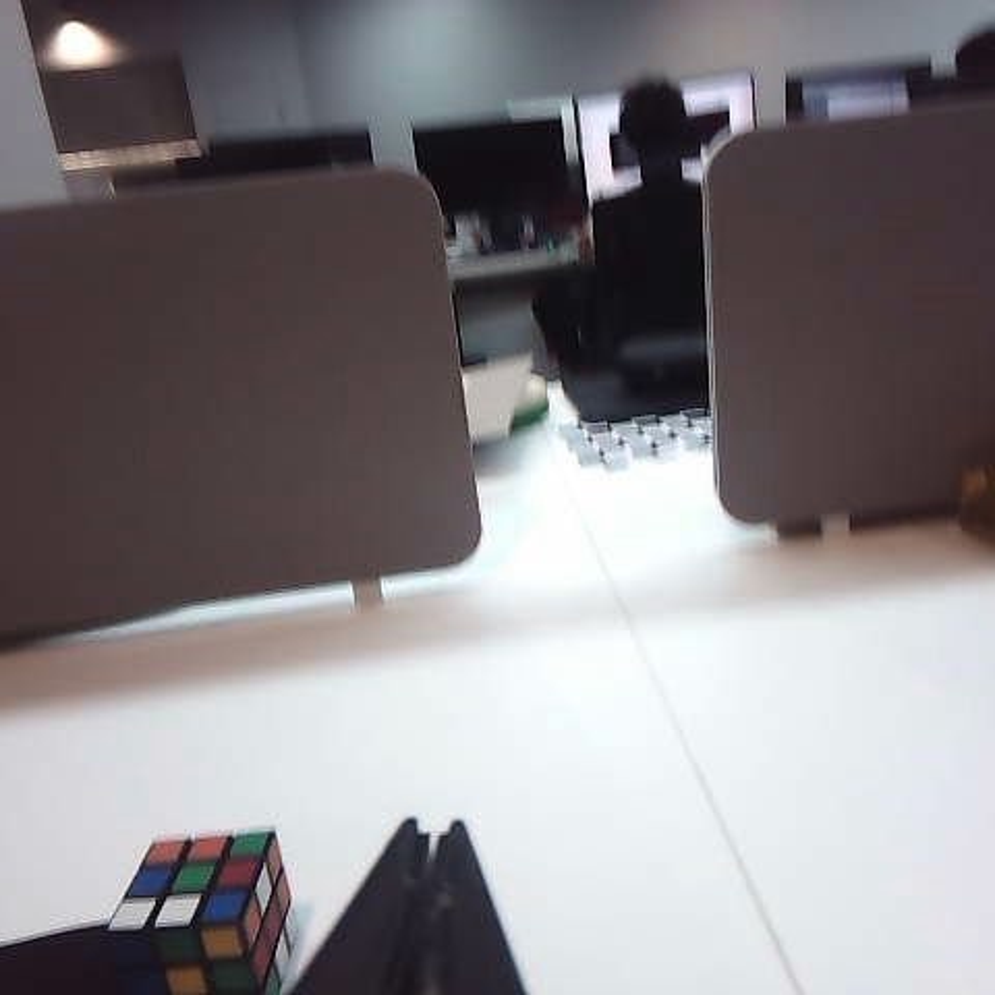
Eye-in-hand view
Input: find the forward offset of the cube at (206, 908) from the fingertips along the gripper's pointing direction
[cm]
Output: The cube at (206, 908): 17.7 centimeters.
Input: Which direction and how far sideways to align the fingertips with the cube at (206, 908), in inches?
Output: Approximately 4.9 inches to the left.
